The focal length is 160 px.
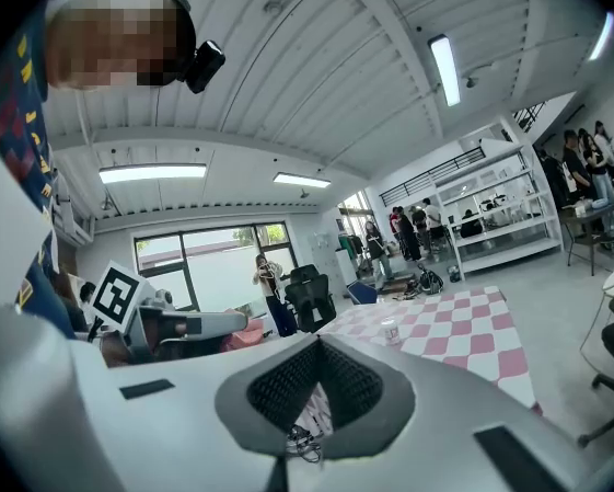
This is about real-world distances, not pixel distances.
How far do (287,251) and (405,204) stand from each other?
5718 millimetres

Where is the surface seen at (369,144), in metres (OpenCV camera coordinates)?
(1.126, -1.914, 2.685)

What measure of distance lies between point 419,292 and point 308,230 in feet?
10.665

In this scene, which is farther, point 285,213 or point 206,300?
point 285,213

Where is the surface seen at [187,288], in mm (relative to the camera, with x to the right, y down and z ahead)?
(-2340, 802, 2809)

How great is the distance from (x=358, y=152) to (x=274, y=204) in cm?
233.8

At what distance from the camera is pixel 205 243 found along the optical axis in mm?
3282

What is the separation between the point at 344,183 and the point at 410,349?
4335 mm

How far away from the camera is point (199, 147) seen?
1.730 metres

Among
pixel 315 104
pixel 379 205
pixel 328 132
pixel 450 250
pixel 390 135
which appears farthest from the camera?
pixel 379 205

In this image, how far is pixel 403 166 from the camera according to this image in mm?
3245

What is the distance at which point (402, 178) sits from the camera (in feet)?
22.119

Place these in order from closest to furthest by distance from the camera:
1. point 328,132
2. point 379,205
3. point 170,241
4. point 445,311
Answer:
point 445,311
point 328,132
point 170,241
point 379,205

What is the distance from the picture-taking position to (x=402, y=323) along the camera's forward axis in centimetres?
55.2

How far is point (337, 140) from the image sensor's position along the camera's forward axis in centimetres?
244.5

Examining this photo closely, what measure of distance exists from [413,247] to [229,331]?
15.507 feet

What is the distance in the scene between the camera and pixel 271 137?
2.042m

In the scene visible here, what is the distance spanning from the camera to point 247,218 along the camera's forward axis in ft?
12.473

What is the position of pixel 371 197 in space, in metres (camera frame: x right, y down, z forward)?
(2.573, -1.968, 6.225)

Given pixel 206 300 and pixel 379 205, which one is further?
pixel 379 205

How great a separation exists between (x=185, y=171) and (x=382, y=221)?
626.9 cm

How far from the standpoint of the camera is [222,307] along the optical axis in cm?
313.0
